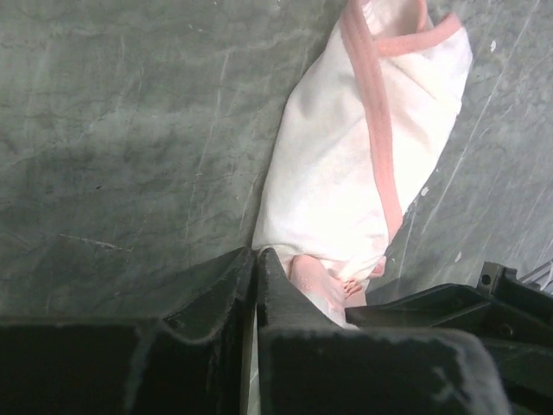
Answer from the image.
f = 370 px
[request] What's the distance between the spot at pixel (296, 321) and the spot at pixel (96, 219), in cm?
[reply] 6.8 centimeters.
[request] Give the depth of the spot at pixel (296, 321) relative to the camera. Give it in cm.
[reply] 7.7 centimeters.
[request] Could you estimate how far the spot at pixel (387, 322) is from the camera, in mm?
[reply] 189 millimeters.
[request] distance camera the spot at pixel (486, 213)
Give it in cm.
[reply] 31.2 centimeters.
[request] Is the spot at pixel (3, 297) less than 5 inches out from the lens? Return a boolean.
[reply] True
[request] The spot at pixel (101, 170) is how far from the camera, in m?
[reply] 0.104 meters.
